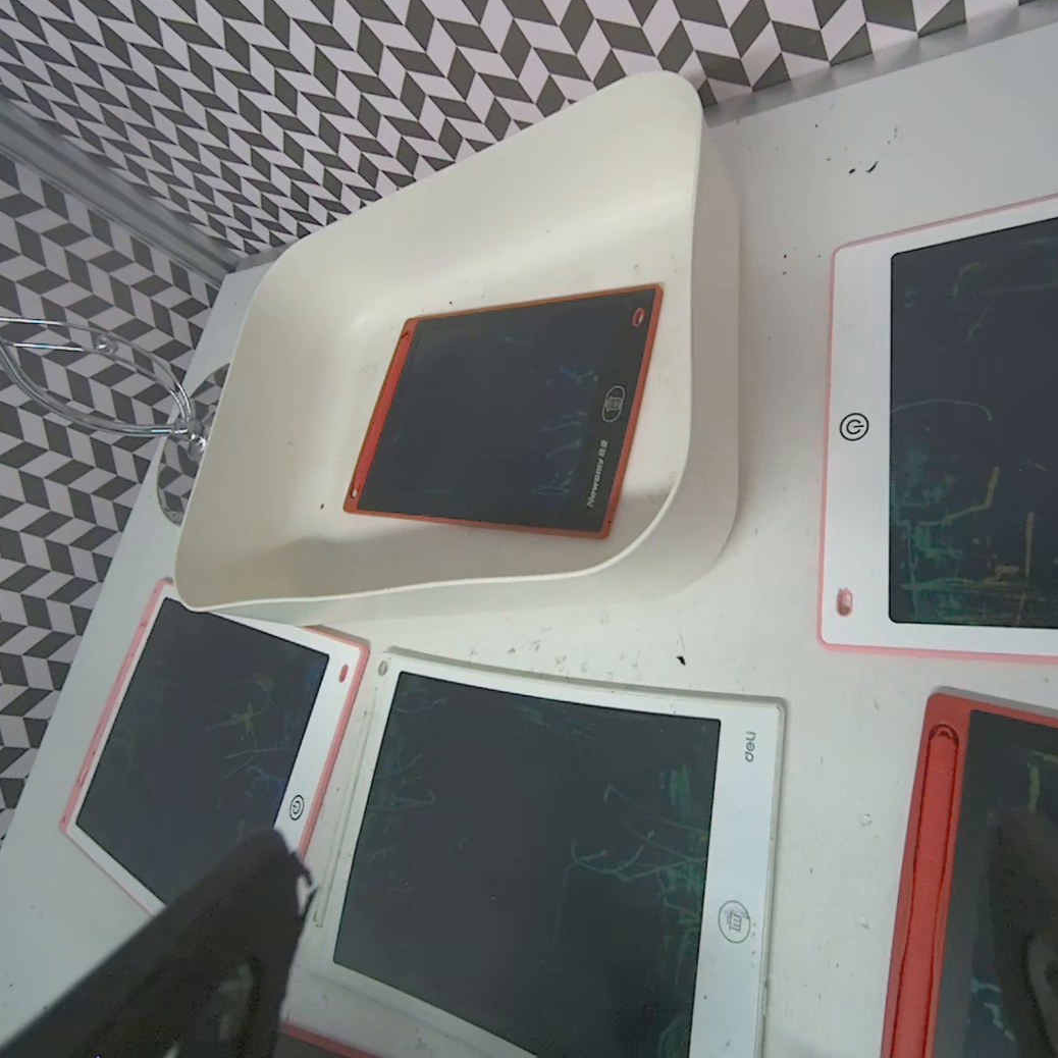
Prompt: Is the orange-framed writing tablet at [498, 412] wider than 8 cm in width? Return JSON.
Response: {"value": true}

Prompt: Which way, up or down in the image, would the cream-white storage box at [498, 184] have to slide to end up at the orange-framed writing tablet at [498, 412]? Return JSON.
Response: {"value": "down"}

